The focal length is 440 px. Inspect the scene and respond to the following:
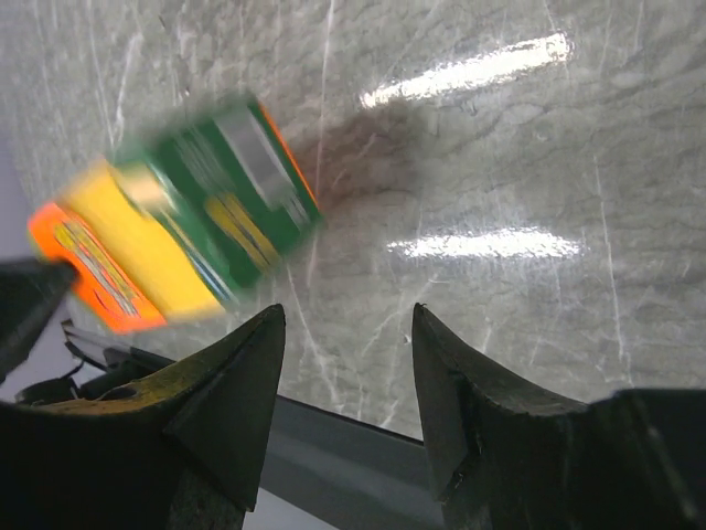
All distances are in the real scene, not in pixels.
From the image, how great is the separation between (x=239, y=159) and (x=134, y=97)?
0.283 m

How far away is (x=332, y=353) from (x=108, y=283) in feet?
0.511

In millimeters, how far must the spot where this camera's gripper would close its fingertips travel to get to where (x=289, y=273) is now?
173

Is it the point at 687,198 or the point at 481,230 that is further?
the point at 481,230

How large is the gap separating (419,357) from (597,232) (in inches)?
4.17

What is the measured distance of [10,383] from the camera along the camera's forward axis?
27.43 inches

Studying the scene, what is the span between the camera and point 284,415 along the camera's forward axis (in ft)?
1.227

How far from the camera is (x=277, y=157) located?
177 mm

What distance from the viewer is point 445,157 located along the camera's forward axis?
0.212 m

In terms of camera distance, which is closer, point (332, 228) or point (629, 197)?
point (629, 197)

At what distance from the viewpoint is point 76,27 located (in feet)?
1.322

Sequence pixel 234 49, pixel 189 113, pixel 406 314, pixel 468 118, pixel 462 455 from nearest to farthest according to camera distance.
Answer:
pixel 462 455 → pixel 468 118 → pixel 406 314 → pixel 234 49 → pixel 189 113

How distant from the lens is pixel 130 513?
58mm

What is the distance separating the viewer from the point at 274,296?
1.100 feet

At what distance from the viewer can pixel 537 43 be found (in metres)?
0.172

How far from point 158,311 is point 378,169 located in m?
0.133

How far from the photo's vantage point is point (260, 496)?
45.4 cm

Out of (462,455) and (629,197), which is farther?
(629,197)

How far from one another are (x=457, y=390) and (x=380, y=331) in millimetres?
198

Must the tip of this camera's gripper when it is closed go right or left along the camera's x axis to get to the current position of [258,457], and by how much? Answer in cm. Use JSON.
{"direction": "left", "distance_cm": 2.2}

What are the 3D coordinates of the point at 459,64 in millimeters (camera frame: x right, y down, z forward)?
(44, -89, 193)

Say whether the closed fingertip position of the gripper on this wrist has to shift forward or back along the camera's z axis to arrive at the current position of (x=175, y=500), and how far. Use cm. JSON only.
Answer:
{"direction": "back", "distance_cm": 8.0}

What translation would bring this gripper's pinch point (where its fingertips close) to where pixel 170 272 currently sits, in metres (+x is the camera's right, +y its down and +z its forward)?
(-0.074, -0.015, 0.030)

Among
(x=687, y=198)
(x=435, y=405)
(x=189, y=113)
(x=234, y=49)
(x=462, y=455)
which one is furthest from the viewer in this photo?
(x=189, y=113)

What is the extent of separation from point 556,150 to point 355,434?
0.783 ft

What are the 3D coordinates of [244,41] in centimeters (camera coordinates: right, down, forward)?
(-7.4, -14.0, 27.3)

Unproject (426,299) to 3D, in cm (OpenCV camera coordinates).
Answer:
(3.6, 2.1, 24.5)
